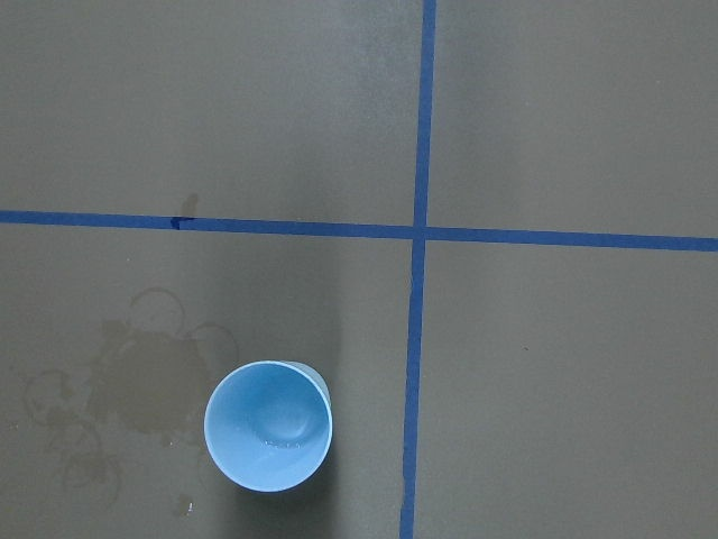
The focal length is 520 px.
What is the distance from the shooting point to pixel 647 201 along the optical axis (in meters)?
0.388

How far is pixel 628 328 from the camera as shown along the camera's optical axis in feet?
1.256

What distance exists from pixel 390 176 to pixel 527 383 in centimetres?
18.6

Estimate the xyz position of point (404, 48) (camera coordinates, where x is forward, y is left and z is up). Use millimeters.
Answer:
(403, -35, 170)

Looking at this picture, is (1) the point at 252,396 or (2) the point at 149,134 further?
(2) the point at 149,134

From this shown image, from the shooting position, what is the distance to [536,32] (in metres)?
0.399

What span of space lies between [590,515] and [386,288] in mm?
223

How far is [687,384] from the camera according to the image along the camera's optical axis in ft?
1.242

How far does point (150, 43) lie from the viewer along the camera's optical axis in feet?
1.354

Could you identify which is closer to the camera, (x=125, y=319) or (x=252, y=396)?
(x=252, y=396)

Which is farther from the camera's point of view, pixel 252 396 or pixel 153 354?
pixel 153 354

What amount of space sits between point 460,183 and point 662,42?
189 millimetres

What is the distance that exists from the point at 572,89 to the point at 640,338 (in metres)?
0.194

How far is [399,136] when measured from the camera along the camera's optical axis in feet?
1.310

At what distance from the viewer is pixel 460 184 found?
39.5 cm

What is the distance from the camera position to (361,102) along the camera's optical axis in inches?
15.83

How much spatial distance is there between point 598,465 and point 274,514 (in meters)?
0.242

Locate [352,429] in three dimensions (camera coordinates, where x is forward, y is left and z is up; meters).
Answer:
(0.389, 0.005, -0.121)

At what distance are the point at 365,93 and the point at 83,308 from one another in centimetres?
27.5

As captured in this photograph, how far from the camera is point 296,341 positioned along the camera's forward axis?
0.394 m

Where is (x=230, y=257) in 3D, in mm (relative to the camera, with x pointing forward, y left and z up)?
(400, 99, 8)
